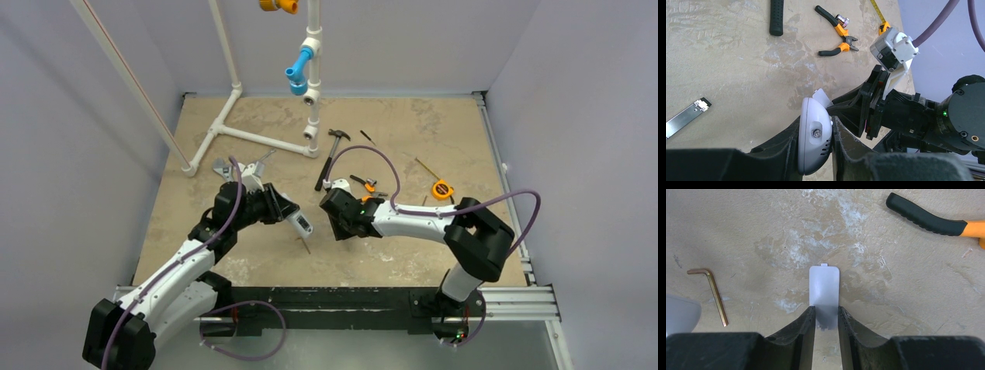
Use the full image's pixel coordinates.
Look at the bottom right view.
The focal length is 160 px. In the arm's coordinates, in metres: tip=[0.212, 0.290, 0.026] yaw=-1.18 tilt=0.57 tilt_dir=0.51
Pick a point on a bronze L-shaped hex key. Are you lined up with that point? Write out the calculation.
Bronze L-shaped hex key: at (713, 291)
Spot straight below the gripper: (826, 307)
Gap right in the image: about -0.112 m
Gap up in the image: about 0.014 m
Image right, in the arm's axes = (cos(yaw), sin(yaw)) = (cos(-1.18), sin(-1.18)) = (0.381, -0.925)
Image up, in the arm's axes = (-sin(yaw), cos(yaw)) = (0.925, 0.381)
Move = gap right * image right + gap up * image up = -0.112 * (0.381, -0.925) + 0.014 * (0.925, 0.381) = (-0.030, 0.109) m
New position = tip + move = (0.212, 0.290) + (-0.030, 0.109) = (0.182, 0.399) m
Distance to move = sqrt((-0.030)^2 + 0.109^2) = 0.113 m
Lined up (within 0.02 m)? 0.113 >= 0.02, so no
